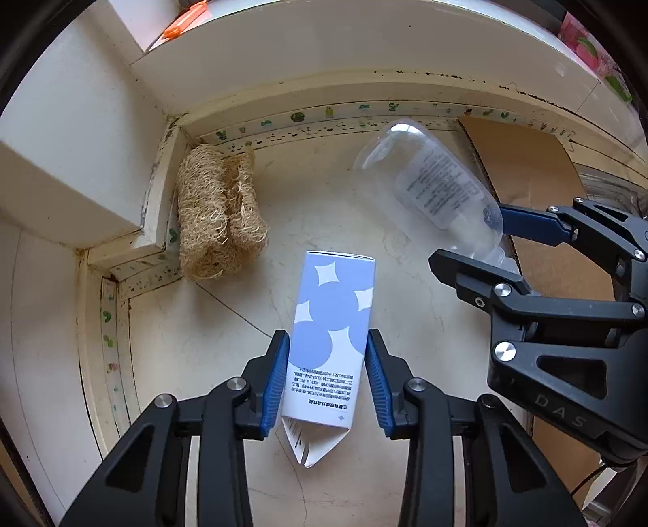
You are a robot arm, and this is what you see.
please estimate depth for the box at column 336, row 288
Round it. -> 11 centimetres
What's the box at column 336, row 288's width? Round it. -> 3 centimetres
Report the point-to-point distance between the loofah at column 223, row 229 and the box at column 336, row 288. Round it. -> 6 centimetres
